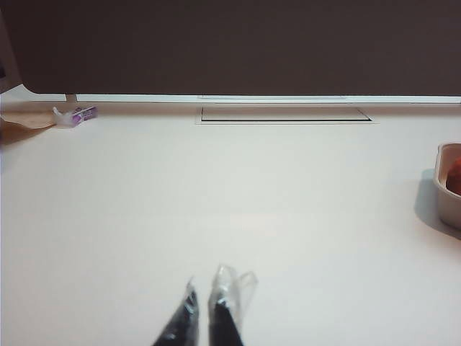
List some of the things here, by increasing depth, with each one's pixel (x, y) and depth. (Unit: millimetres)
- beige plastic bowl: [449, 202]; 369 mm
- purple plastic wrapper: [79, 115]; 671 mm
- black monitor: [282, 47]; 739 mm

